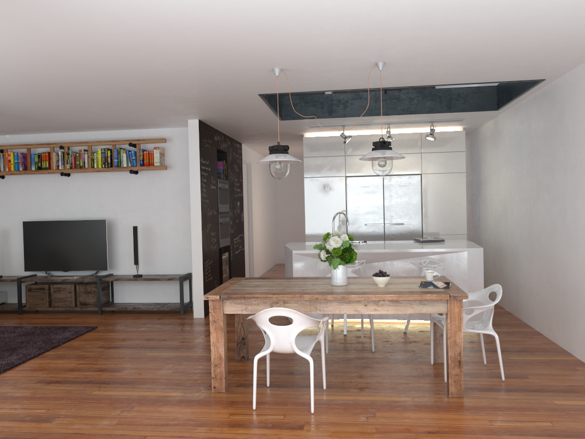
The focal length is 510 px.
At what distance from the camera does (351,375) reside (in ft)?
13.4

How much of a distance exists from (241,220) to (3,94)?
444 cm

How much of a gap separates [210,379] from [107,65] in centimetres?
261

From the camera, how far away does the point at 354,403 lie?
11.6 ft

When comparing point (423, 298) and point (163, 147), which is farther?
point (163, 147)

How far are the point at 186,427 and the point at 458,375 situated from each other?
1.90 m

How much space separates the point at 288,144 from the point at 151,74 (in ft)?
16.4

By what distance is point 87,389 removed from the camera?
12.9ft

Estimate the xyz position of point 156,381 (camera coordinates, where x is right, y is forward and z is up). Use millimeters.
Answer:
(-1094, 4069, -1301)

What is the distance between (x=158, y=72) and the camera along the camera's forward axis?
13.7ft

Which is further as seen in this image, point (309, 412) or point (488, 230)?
point (488, 230)

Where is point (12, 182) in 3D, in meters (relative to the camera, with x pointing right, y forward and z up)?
(-4.02, 7.28, 0.54)

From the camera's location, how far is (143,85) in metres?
4.58

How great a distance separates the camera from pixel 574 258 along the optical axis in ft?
14.5

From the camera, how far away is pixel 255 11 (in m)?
2.92

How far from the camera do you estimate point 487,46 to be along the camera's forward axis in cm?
368

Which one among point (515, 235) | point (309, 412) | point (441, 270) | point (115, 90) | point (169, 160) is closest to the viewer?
point (309, 412)

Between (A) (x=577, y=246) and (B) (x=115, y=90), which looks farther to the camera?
(B) (x=115, y=90)

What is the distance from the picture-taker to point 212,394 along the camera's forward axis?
3751 millimetres

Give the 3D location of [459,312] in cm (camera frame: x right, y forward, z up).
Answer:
(117, 357, -66)

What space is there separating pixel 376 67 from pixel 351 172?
355 centimetres

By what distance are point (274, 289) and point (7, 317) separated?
467 cm

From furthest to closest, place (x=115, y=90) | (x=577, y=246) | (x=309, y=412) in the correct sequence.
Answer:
(x=115, y=90) > (x=577, y=246) > (x=309, y=412)
